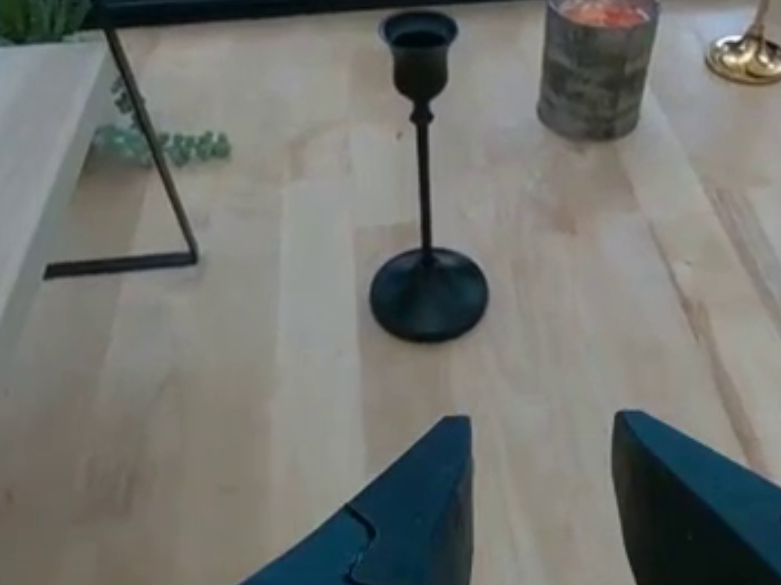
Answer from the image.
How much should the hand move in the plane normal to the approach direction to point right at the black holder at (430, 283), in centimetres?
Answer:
left: 3.3 cm and down: 7.1 cm
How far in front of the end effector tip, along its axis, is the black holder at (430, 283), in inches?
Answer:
11.9 in
